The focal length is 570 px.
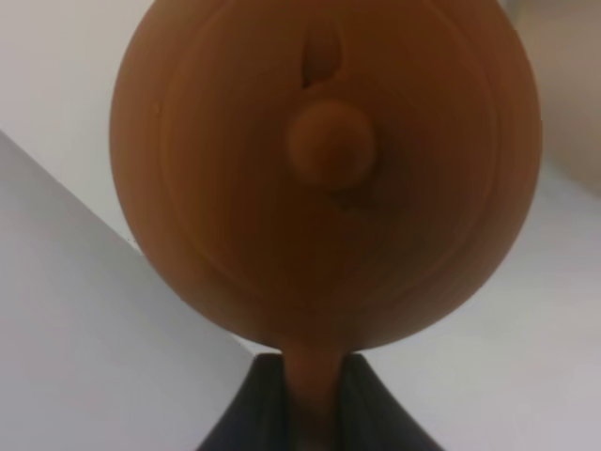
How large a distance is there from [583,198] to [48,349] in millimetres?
296

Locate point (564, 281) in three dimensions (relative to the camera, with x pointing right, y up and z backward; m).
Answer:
(0.100, -0.020, -0.223)

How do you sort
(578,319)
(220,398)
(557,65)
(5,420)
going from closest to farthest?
(557,65) → (578,319) → (5,420) → (220,398)

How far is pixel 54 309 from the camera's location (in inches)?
13.67

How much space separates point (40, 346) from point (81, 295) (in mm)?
37

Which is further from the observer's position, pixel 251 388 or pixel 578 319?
pixel 578 319

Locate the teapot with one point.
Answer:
(324, 169)

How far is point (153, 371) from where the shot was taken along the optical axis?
36.7cm

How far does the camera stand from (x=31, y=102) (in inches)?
11.50

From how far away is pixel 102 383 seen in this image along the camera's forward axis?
349 mm

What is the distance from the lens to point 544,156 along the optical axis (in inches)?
7.63

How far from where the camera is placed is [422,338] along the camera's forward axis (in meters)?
0.281

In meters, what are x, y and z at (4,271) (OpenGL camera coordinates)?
(-0.178, -0.025, -0.340)

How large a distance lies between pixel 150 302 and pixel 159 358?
37 mm

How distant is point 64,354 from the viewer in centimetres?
34.2

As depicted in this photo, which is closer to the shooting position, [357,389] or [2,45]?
[357,389]

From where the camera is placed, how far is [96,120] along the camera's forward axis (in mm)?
279

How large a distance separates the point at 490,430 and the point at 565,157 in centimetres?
17.2
